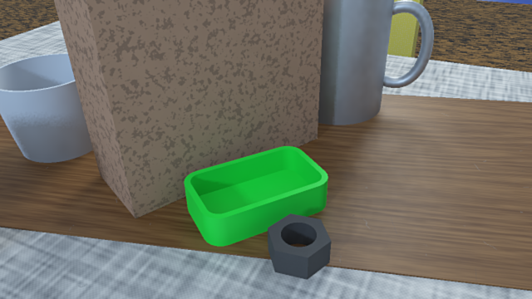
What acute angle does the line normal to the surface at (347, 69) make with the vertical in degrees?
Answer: 90°
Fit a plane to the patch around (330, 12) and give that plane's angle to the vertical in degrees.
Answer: 0°
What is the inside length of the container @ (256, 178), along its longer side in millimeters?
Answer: 79 mm
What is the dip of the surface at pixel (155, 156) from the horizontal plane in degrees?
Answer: 90°
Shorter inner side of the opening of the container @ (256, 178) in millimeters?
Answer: 45 mm
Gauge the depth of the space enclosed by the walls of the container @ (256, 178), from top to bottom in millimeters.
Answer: 18 mm
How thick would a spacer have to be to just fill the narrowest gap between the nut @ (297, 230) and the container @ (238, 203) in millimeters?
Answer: 10 mm
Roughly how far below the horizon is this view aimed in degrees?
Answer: 32°
